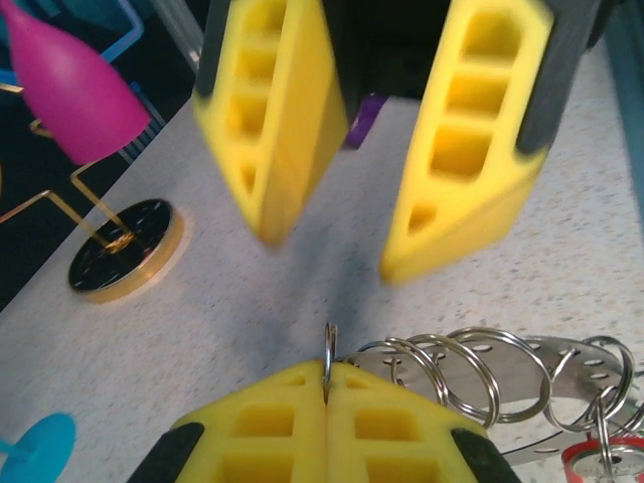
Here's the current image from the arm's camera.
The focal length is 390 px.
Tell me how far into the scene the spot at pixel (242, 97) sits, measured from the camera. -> That's 0.092 m.
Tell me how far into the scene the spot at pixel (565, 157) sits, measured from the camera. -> That's 0.335 m.
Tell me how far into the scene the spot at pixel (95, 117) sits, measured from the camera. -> That's 0.333 m.
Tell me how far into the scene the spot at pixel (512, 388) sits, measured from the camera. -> That's 0.129 m.
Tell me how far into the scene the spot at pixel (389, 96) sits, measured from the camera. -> That's 0.140 m.
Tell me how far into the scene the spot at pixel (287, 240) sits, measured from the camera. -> That's 0.401 m.
